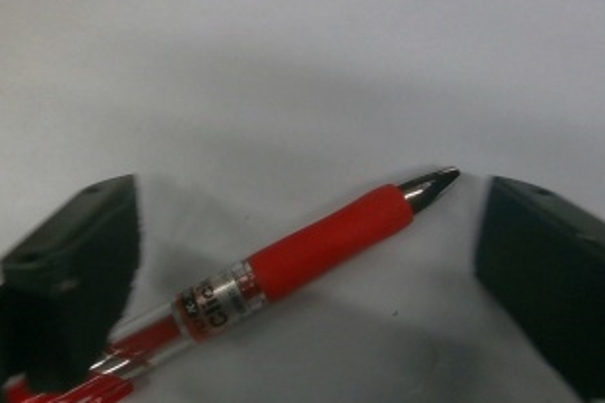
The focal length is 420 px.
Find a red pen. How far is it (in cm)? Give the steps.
Location: (235, 293)
Opposite edges: (223, 269), (250, 315)
Size in the image = √((250 - 223)² + (315 - 269)²) = 53 px
True size ≈ 1.2 cm
Distance from the camera = focal length · true size / size in the image = 420 · 1.2 / 53 = 9.5 cm
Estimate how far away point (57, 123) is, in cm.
12.3
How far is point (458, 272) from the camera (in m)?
0.101
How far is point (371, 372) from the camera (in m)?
0.096
